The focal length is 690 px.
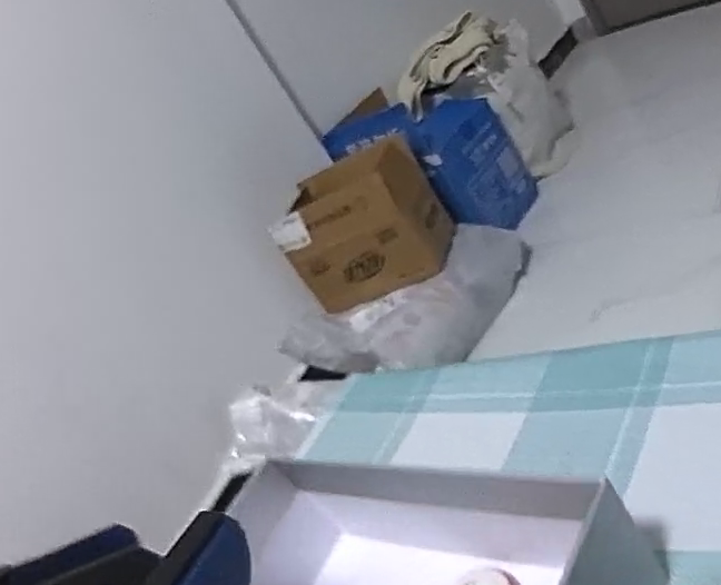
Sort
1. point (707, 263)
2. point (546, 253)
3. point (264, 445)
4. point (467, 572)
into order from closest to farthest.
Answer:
point (467, 572) → point (707, 263) → point (264, 445) → point (546, 253)

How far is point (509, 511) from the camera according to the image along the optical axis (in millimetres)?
230

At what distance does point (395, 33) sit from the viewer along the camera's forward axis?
1707mm

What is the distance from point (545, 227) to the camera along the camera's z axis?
1.40 metres

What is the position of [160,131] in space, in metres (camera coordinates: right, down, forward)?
(-0.380, -0.293, 1.215)

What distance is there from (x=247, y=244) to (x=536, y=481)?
3.812 ft

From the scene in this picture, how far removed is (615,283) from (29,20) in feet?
3.73

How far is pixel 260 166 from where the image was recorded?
53.79 inches

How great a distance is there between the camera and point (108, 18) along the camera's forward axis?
3.768 ft

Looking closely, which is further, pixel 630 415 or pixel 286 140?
pixel 286 140

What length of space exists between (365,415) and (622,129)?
1420mm

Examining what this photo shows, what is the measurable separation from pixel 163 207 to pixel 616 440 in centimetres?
106.7

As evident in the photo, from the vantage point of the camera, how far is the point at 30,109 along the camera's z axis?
1.05m

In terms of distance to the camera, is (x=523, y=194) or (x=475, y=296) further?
(x=523, y=194)

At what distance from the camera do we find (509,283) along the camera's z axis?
125.3 centimetres

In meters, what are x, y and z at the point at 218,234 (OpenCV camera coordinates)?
(-0.272, -0.110, 1.281)

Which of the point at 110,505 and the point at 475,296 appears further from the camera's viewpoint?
the point at 475,296

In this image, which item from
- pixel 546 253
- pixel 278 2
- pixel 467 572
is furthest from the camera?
pixel 278 2

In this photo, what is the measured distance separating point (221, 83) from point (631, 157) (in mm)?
908

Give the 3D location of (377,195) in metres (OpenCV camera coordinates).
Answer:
(0.027, -0.166, 1.174)

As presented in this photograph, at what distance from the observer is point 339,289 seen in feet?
4.22

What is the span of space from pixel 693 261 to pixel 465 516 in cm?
93.5

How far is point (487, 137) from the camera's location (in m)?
1.42
